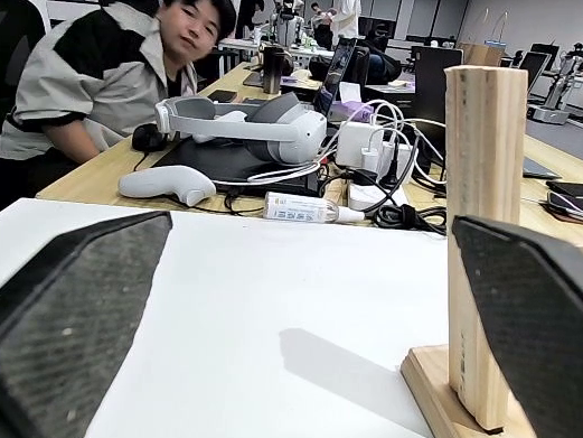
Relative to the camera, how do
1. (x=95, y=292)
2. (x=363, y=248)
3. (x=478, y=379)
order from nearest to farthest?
(x=95, y=292) → (x=478, y=379) → (x=363, y=248)

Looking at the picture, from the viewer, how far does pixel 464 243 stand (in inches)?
3.46

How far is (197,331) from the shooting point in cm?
28.9

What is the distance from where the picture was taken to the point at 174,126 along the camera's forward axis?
55.3 cm

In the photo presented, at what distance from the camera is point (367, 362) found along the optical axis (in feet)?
0.894

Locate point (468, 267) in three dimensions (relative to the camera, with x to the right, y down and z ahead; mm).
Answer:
(47, 13, 87)

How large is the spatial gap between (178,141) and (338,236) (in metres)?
0.423

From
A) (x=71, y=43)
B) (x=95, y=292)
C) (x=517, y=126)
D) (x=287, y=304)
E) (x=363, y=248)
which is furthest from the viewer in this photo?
(x=71, y=43)

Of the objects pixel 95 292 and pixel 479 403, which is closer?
pixel 95 292

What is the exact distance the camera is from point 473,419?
0.213 m

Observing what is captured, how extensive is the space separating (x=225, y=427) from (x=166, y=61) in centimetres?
92.6

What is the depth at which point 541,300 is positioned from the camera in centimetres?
5.9

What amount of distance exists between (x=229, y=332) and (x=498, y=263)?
0.831 feet

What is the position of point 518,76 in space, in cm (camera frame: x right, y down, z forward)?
(10.0, -6.2, 14.3)

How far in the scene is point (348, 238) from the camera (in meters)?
0.434

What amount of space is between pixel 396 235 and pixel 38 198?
18.49 inches

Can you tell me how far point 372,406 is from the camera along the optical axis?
0.240 metres

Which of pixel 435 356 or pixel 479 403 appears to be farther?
pixel 435 356

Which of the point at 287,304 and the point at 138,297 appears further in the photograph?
the point at 287,304

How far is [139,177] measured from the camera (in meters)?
0.477

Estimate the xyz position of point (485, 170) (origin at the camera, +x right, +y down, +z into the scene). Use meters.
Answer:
(0.094, -0.023, 0.159)

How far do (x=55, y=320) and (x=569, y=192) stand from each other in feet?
2.805

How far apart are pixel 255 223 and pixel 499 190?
32.3 centimetres
